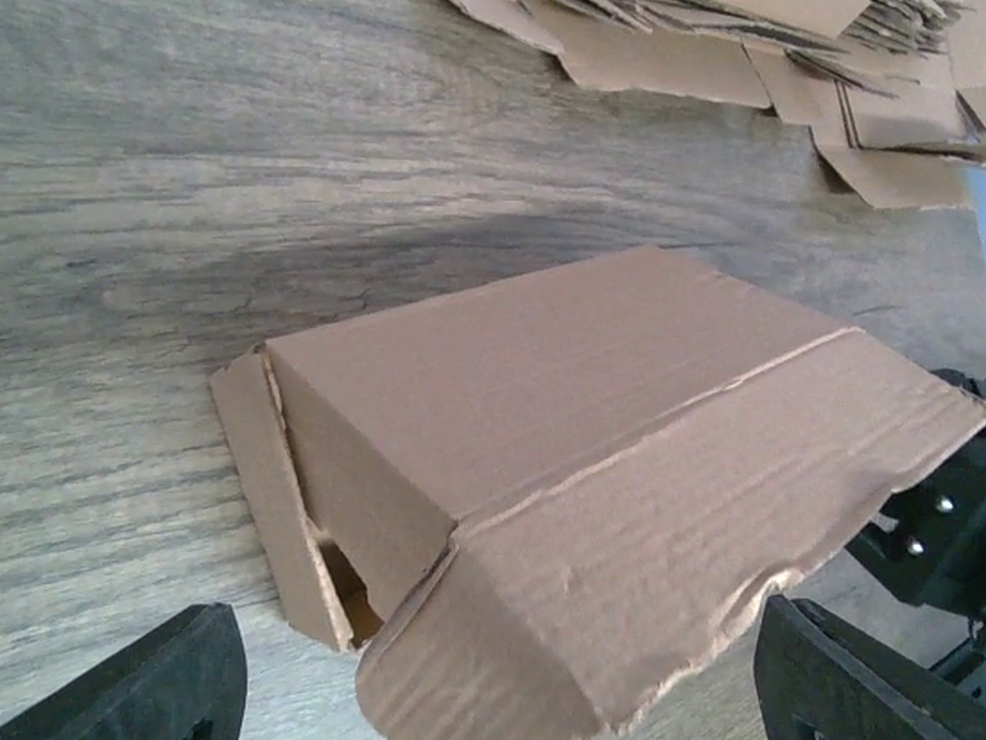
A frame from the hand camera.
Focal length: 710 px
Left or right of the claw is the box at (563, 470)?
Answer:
Right
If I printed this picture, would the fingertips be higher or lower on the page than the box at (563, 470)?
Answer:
Lower
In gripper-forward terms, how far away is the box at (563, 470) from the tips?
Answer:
64 millimeters
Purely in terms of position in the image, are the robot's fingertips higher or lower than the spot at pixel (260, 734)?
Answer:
Higher
